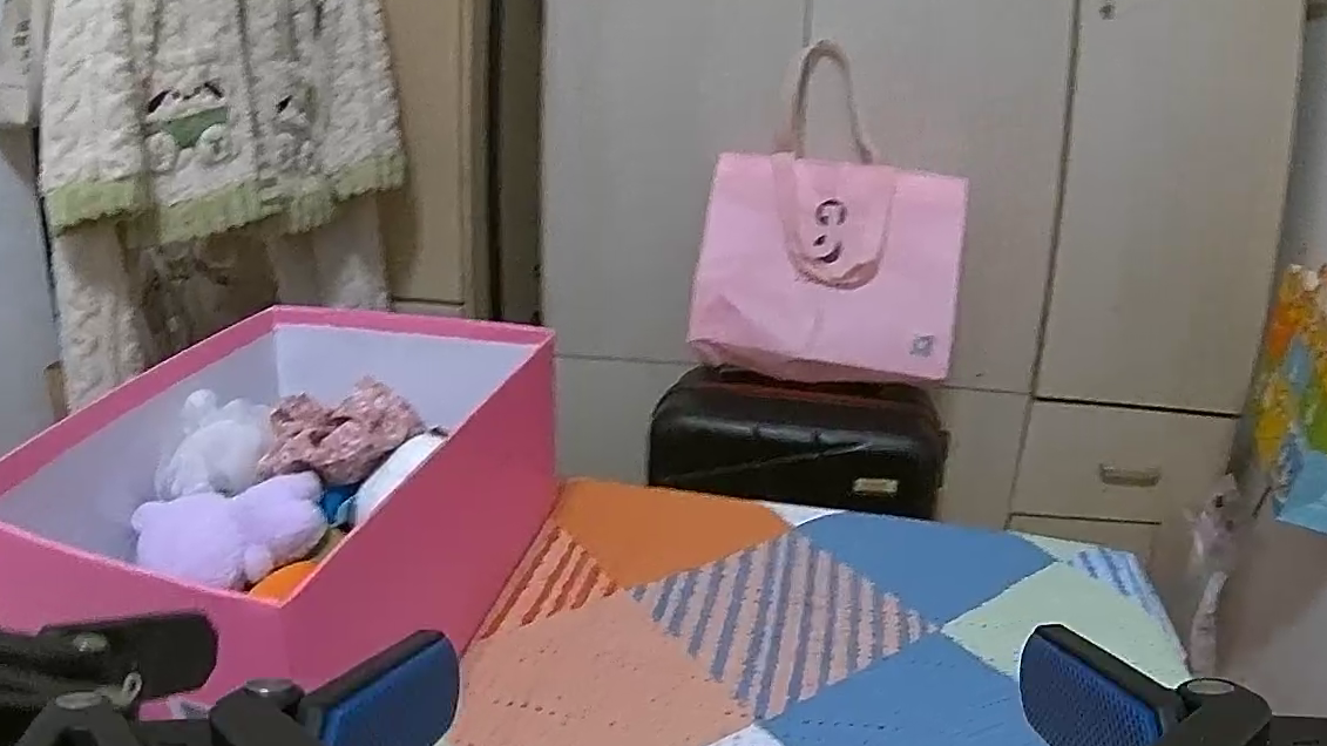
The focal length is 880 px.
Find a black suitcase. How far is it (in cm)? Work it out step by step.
Location: (728, 433)
Edges: (652, 423), (946, 455)
Apparent span = sqrt((946 - 652)**2 + (455 - 423)**2) = 296 px
True span ~ 35.3 cm
Depth = focal length * true span / apparent span = 880 * 35.3 / 296 = 104.9 cm
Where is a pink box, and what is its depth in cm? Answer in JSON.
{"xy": [434, 555], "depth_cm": 35.1}
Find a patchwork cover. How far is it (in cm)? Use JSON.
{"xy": [702, 687], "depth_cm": 38.6}
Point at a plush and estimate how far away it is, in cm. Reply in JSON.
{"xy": [207, 538], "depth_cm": 35.3}
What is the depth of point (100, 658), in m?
0.124
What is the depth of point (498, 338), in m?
0.496
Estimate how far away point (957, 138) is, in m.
1.069
